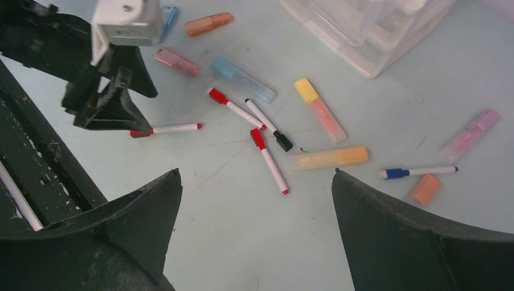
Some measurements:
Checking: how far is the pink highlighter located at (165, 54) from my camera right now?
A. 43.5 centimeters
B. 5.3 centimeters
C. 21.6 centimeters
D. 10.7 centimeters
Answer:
A
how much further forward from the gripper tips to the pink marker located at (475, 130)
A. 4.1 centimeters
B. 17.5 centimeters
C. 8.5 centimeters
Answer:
B
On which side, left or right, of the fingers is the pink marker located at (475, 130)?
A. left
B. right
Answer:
B
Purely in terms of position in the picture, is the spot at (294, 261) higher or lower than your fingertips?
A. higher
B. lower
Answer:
B
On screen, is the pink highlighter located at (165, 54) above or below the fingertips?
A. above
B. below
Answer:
A
